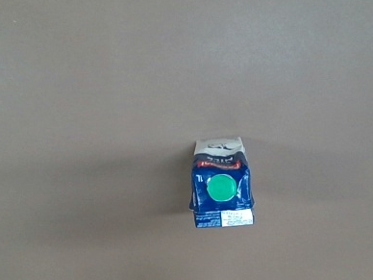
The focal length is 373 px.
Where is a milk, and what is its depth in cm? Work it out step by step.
Location: (222, 186)
Edges: (191, 184), (249, 181)
Size in the image = √((249 − 191)² + (184 − 181)²) = 58 px
Actual size ≈ 7.1 cm
Depth = focal length × actual size ÷ size in the image = 373 × 7.1 ÷ 58 = 45.7 cm
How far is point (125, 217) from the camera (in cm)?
67.1
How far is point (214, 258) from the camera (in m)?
0.682
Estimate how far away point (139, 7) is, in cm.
58.9
